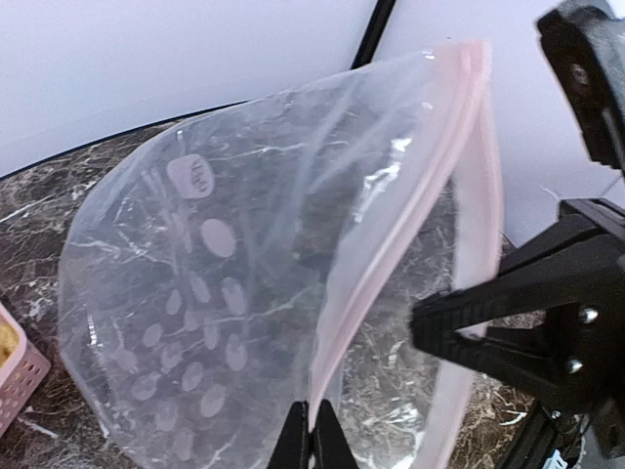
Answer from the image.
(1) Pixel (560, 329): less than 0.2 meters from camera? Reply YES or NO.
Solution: YES
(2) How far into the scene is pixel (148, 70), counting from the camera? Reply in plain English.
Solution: Around 0.451 meters.
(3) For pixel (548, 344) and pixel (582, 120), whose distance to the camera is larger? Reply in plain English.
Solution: I think pixel (548, 344).
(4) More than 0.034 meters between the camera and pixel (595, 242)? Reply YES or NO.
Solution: YES
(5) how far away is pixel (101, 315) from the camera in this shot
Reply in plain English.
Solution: Around 0.300 meters.
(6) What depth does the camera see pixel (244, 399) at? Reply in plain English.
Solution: Close to 0.289 meters.
